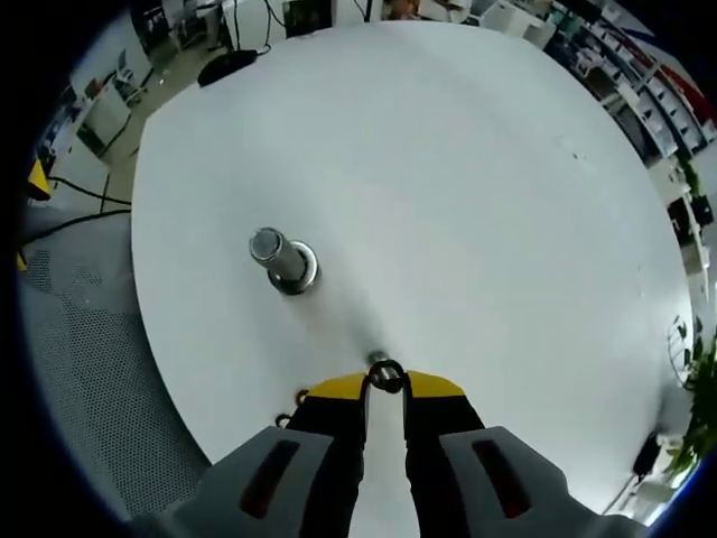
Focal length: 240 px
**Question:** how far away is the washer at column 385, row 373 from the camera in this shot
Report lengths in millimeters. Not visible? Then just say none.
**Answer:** 113

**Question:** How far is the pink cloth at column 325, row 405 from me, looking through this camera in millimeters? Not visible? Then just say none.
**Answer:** none

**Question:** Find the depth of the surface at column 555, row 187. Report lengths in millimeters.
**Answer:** 217

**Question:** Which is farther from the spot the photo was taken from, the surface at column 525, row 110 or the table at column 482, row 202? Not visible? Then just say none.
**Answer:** surface at column 525, row 110

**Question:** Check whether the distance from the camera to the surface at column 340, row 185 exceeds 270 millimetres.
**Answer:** No.

